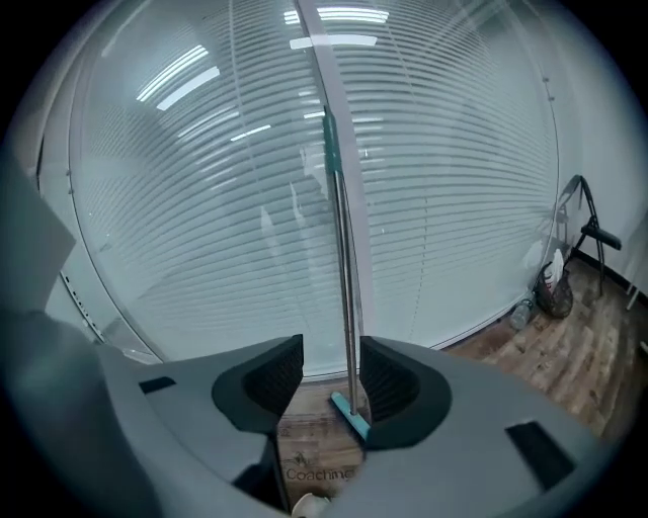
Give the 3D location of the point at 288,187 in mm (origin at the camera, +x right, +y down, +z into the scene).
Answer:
(-69, -131, 248)

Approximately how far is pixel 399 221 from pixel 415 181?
0.272 ft

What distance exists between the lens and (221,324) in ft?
1.239

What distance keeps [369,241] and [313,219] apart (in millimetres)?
115

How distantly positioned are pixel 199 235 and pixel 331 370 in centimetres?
58.1

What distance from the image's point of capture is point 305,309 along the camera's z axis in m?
0.368

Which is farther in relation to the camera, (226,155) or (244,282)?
(244,282)

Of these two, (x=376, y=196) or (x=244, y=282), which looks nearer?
(x=376, y=196)

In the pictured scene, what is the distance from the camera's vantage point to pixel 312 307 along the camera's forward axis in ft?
1.201

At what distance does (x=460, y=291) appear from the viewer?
380mm

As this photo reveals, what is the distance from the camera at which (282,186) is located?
0.809 ft

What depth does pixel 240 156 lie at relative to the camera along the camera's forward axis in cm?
21.5

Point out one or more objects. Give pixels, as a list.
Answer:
- handle (344, 284)

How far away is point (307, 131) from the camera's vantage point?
0.207m

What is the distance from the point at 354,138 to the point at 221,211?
0.911ft

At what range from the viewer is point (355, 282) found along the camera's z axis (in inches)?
13.02

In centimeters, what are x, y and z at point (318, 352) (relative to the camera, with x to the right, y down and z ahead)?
(-2.8, 29.0, 44.9)
